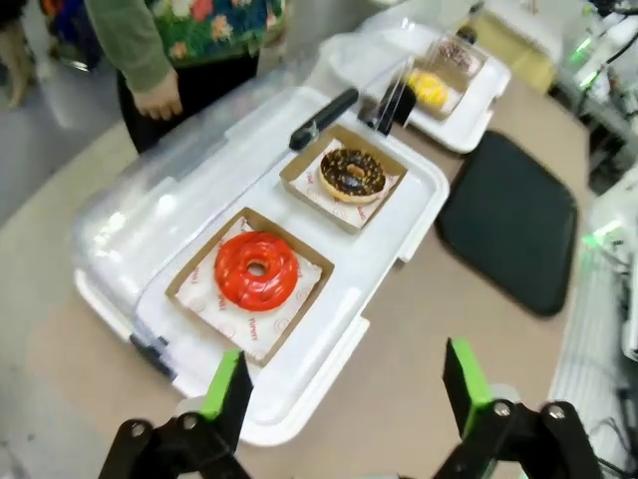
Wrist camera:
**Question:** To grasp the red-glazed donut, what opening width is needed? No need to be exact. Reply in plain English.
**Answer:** I'd put it at 91 mm.

